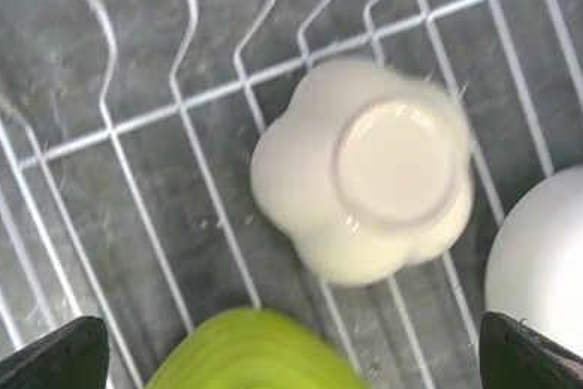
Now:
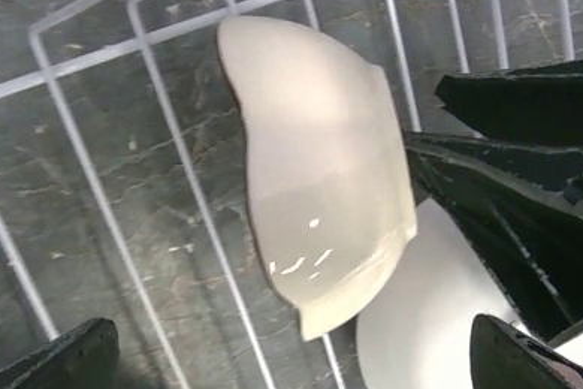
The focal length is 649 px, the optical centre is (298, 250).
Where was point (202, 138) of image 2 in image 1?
hidden
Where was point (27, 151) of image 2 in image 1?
[227, 141]
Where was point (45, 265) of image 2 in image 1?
[236, 224]
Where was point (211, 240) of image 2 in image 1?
hidden
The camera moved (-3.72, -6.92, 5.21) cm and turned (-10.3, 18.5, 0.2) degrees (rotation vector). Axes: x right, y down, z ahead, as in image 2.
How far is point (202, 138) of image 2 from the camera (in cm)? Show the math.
Same point in image 1: hidden, so can't triangulate
Depth ≈ 23.5 cm
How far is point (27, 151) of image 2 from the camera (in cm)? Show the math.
Same point in image 1: (227, 141)
Lens distortion: small
Corrected for the turn = (227, 141) rotated by (10.3, -18.5, -0.2) degrees = (-12, -2)
Disparity in y = -2 − 151 = -153 px
Pixels from centre = -2 − 250 = -252 px
Depth = (focal length × move down − pixels from centre × move ahead) ÷ disparity = (649 × (-6.92) − (-252) × 5.21) ÷ (-153) = (-4491.08 − (-1312.92)) ÷ (-153) = -3178.16 ÷ (-153) = 20.8 cm
